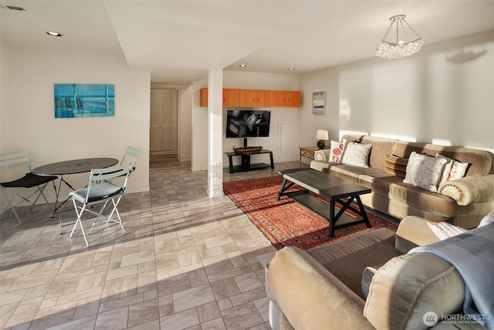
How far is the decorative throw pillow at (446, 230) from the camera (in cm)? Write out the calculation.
Endpoints: (429, 228), (466, 230)
Physical size ≈ 23.0 cm
Size in the image = √((466 - 429)² + (230 - 228)²) = 37 px
Focal length ≈ 250 px
Depth = focal length × physical size / size in the image = 250 × 23.0 / 37 = 155.4 cm
